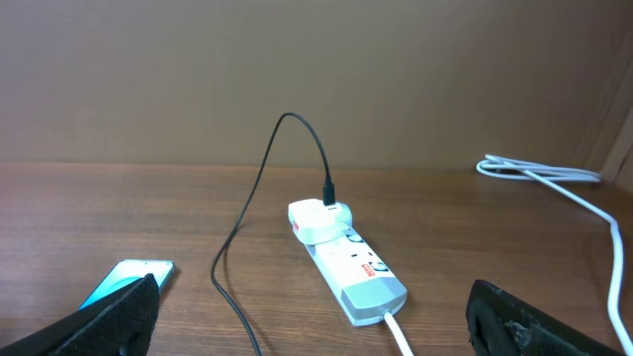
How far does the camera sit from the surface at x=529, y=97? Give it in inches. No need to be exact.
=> 23 in
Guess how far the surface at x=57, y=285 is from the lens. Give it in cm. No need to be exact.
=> 35 cm
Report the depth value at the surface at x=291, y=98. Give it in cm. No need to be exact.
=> 60 cm
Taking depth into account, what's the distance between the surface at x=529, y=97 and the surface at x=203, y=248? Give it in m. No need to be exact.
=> 0.62 m
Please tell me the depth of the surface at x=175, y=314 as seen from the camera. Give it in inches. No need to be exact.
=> 12 in
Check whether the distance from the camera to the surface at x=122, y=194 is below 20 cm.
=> no
